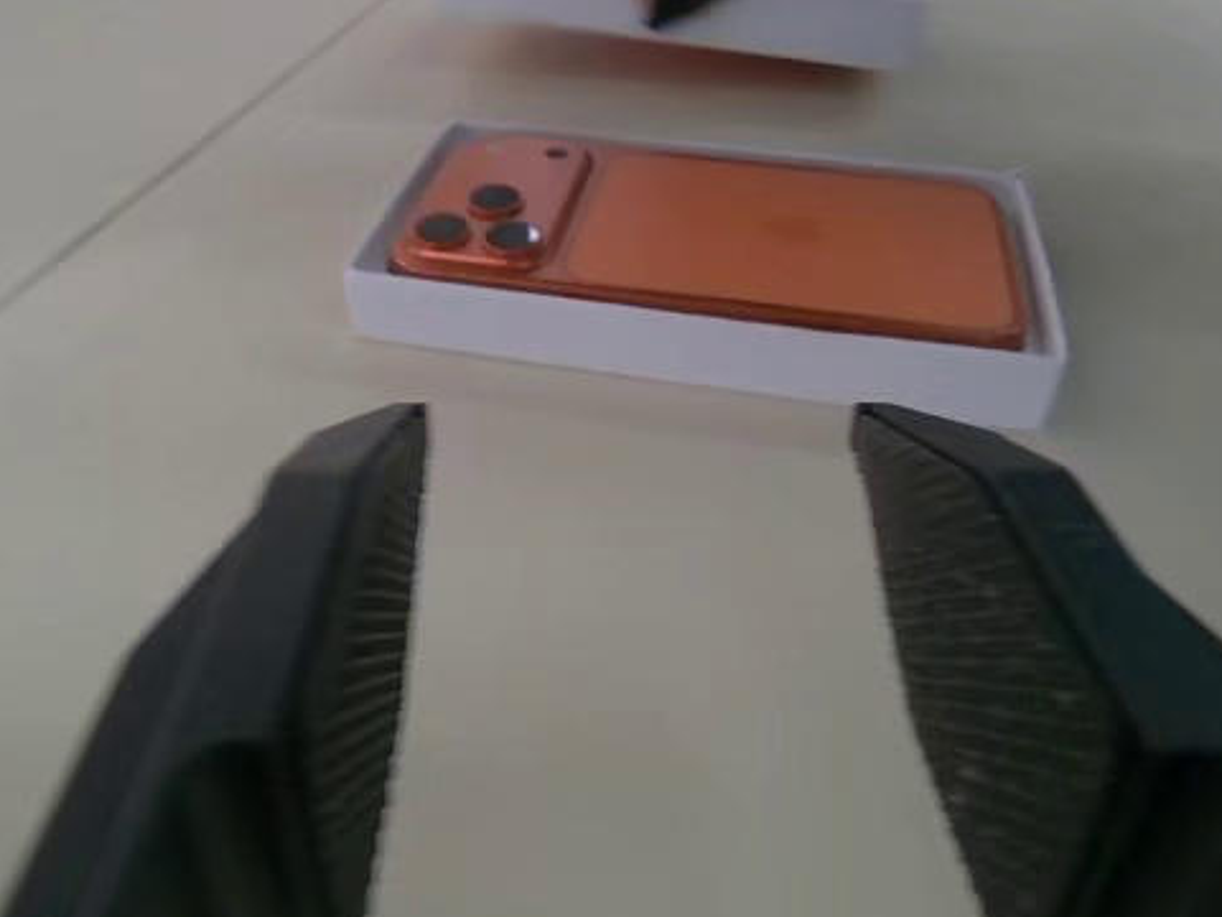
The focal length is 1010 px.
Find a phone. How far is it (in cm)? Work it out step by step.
Position in the image: (866, 253)
Edges: (415, 201), (1020, 269)
Span in the image = sqrt((1020 - 415)**2 + (269 - 201)**2) = 609 px
True span ~ 16.0 cm
Depth = focal length * true span / span in the image = 1010 * 16.0 / 609 = 26.5 cm
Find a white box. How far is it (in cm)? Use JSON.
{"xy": [991, 388], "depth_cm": 23.3}
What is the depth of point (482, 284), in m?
0.256
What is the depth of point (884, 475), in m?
0.096
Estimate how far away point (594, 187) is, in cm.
28.5
